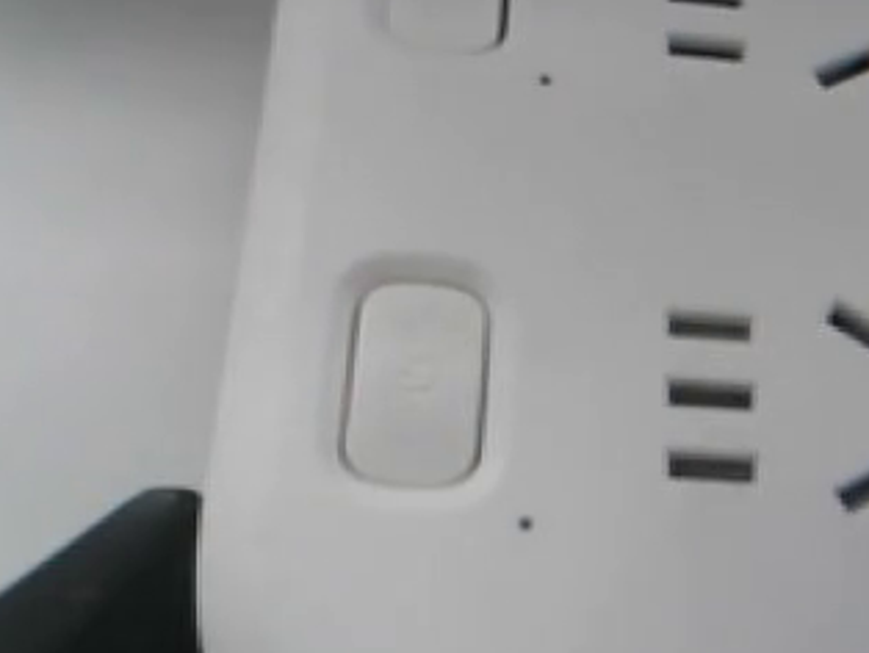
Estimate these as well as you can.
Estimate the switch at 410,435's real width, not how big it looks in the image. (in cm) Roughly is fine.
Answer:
1
